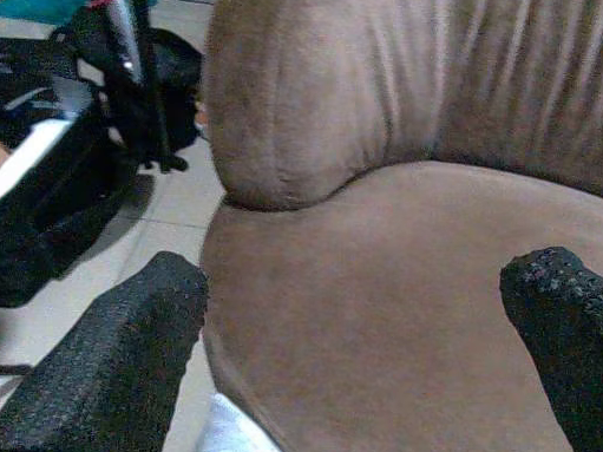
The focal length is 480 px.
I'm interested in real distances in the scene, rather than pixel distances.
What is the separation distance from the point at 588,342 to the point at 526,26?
62.7 cm

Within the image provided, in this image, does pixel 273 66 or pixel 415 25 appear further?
pixel 415 25

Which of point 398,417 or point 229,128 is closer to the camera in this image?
point 398,417

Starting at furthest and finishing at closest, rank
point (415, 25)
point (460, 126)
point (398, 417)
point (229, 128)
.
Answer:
point (460, 126) > point (415, 25) > point (229, 128) > point (398, 417)

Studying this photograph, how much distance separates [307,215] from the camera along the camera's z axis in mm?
574

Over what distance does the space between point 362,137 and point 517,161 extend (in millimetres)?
241

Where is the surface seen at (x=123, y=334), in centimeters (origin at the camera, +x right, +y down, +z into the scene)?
(-2.6, 1.6, 7.0)

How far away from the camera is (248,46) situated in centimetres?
47.5

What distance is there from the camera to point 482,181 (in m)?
0.65

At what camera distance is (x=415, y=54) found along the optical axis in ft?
1.94

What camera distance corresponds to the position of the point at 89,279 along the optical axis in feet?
3.10

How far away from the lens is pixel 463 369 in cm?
41.0

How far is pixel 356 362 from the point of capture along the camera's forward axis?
42.0 centimetres

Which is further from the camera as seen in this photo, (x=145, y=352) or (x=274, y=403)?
(x=274, y=403)

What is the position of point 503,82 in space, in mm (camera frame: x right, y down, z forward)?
(264, -188, 616)

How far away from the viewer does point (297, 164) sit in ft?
1.76

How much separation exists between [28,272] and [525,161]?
0.86m

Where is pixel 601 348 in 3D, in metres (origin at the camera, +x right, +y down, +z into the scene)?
(0.046, 0.019, 0.071)

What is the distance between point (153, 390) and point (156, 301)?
0.047 feet

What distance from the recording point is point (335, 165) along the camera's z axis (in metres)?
0.58

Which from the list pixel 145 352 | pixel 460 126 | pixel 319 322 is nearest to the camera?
pixel 145 352

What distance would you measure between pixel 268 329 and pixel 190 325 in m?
0.37

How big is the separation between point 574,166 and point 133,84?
0.91m
